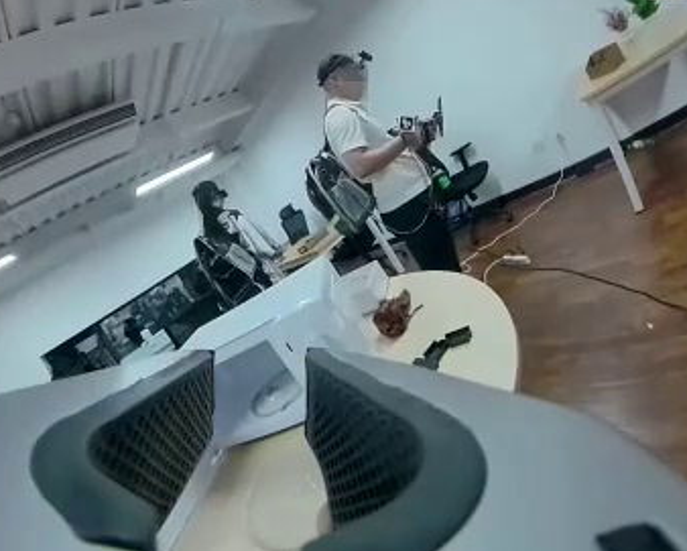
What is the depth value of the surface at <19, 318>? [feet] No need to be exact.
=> Its depth is about 8 ft.
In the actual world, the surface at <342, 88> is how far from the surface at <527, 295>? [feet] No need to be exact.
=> Close to 5 ft.
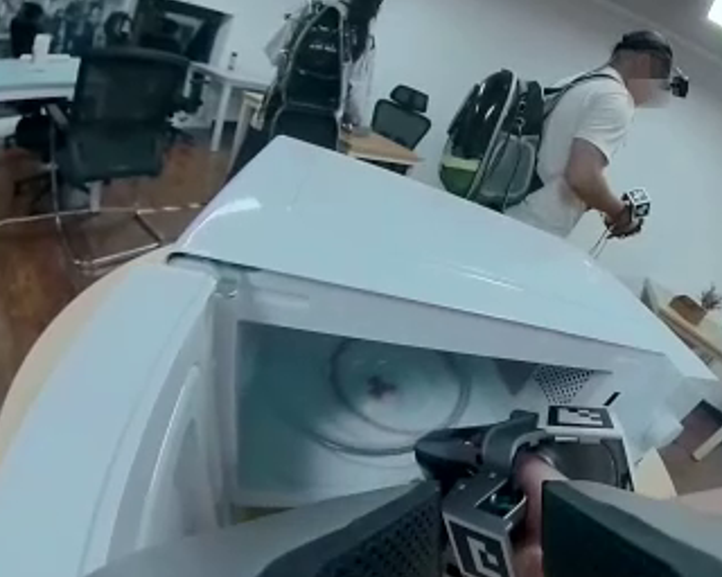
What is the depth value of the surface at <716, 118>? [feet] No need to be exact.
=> Its depth is about 5 ft.
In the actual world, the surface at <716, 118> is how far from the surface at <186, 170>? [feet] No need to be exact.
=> Close to 14 ft.
